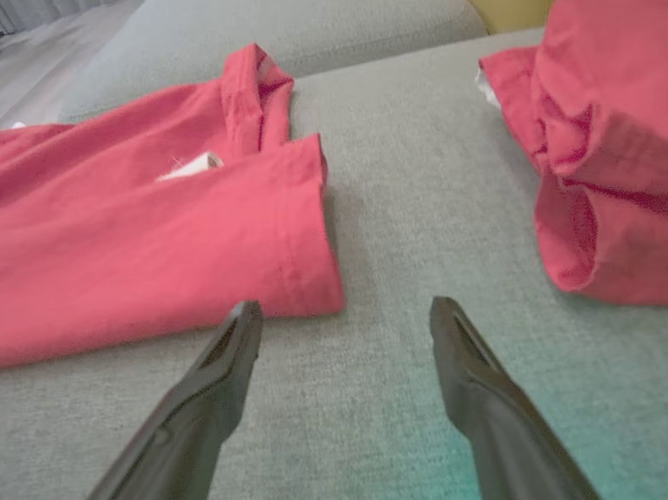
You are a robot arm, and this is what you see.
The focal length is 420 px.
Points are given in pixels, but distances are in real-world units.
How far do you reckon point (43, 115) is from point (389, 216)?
approx 187.9cm

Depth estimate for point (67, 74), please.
Point (67, 74) sits about 195.3cm away.

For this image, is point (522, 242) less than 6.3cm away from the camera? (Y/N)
N

